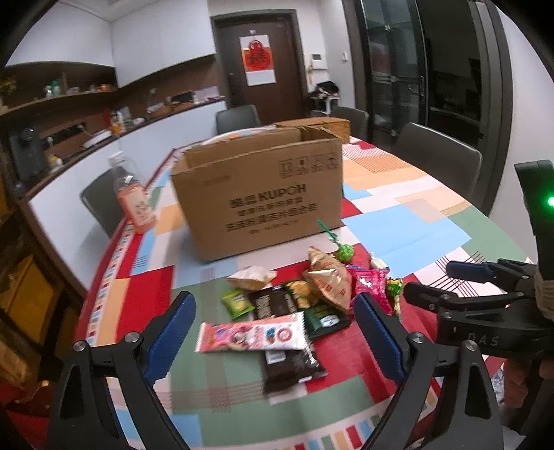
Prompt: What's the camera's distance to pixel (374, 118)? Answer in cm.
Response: Depth: 170.6 cm.

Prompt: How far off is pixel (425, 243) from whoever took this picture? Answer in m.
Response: It's roughly 0.288 m from the lens.

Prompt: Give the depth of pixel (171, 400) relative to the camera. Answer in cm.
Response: Roughly 16.0 cm from the viewpoint.

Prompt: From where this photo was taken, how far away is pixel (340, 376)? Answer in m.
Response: The depth is 0.171 m.

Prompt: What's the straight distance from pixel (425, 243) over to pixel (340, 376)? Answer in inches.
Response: Somewhere around 9.9 in.

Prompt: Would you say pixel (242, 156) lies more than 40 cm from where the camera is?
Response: Nope

